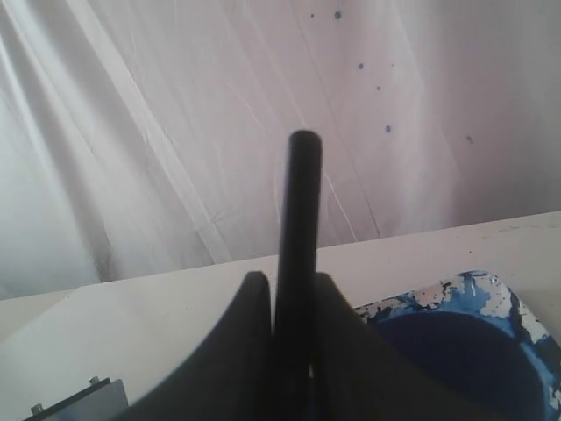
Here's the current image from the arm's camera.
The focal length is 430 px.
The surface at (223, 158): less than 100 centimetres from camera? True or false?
true

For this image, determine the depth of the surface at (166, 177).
96.1 centimetres

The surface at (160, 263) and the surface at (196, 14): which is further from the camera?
the surface at (160, 263)

